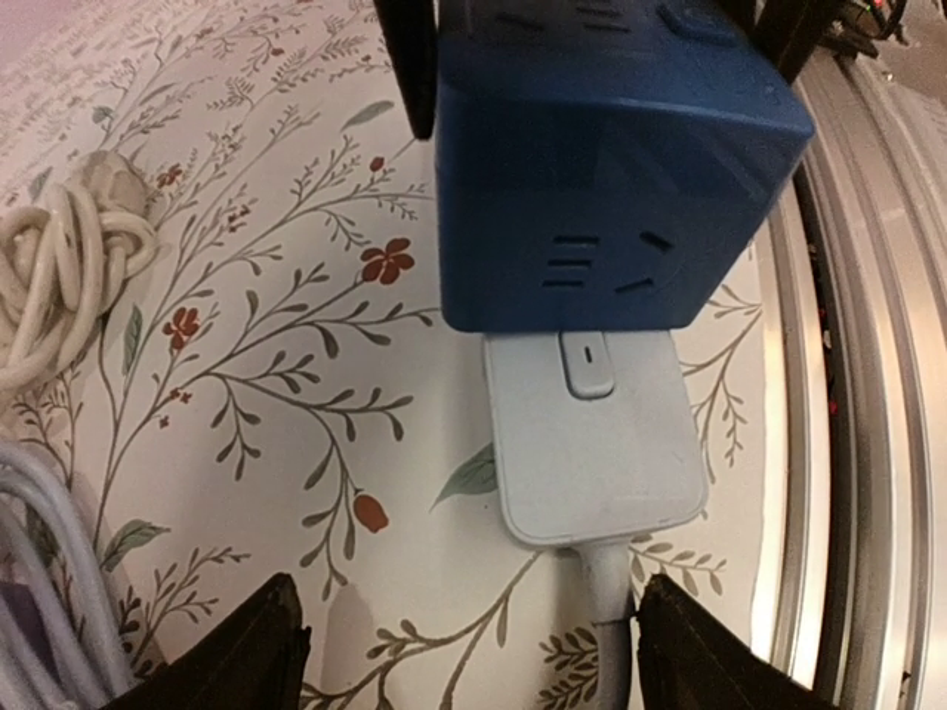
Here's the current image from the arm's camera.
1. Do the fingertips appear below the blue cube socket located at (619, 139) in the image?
Yes.
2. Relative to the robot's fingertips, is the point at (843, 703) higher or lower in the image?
In the image, the point at (843, 703) appears lower than the robot's fingertips.
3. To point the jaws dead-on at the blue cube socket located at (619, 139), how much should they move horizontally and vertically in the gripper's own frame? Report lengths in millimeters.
The gripper should go 20 mm right and 86 mm up.
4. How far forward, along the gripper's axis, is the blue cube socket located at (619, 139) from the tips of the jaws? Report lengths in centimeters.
0.6 cm from the fingertips.
